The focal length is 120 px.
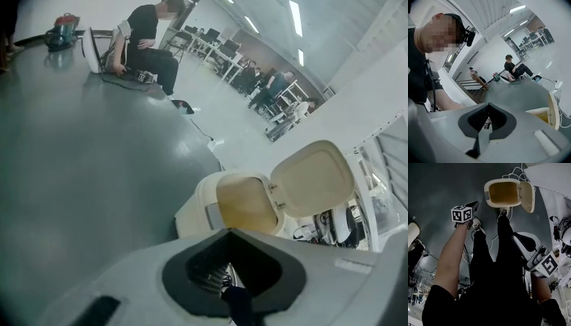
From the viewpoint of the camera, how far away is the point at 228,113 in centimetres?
237.8

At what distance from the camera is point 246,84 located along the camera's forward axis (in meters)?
3.934

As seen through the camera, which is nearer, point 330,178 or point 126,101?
point 330,178

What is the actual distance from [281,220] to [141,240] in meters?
0.511

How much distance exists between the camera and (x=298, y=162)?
28.4cm

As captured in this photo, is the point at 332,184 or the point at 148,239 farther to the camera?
the point at 148,239

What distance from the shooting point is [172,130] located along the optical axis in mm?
851

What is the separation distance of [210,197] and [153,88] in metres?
1.248

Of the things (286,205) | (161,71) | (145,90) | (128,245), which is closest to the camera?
(286,205)

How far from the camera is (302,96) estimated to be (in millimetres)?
2919

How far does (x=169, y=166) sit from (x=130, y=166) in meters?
0.198

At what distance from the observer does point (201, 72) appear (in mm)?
3168

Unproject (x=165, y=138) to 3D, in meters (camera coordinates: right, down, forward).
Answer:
(-0.250, -0.158, 0.771)

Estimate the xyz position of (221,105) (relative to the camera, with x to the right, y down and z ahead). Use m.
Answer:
(0.344, -1.276, 2.465)

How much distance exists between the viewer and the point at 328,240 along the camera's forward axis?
1.331 feet

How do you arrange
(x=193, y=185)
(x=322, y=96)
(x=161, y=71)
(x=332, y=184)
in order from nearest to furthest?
(x=332, y=184) → (x=193, y=185) → (x=161, y=71) → (x=322, y=96)

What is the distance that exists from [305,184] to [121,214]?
66.2 cm

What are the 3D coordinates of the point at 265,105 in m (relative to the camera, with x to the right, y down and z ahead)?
(1.960, -1.968, 3.393)

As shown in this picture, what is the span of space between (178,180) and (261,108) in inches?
157.95

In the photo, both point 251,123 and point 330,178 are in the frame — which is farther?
point 251,123

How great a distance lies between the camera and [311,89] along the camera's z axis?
108.36 inches

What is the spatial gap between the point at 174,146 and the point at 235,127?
172.6 centimetres

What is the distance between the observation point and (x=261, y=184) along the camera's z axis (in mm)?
362
